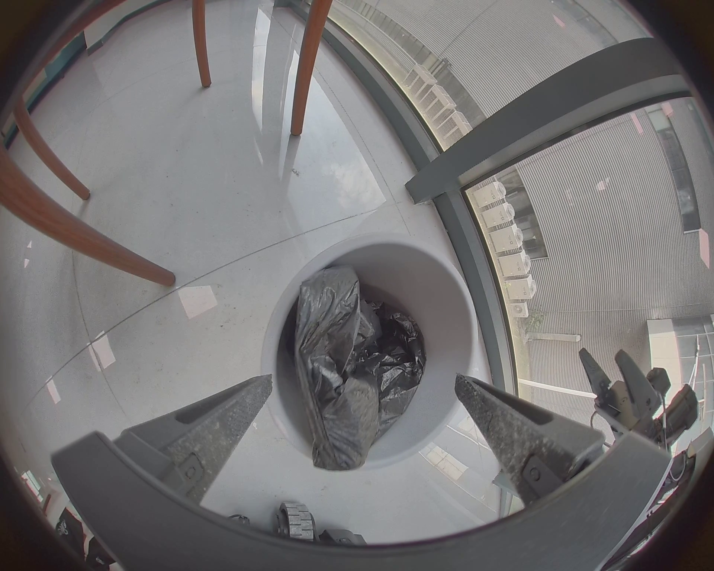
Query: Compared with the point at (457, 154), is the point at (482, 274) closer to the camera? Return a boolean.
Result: false
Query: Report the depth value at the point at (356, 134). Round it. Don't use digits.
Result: forty-four centimetres
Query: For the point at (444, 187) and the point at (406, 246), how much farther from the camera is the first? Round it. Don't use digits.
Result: twenty-four centimetres
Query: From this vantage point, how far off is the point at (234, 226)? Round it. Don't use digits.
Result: thirty-two centimetres
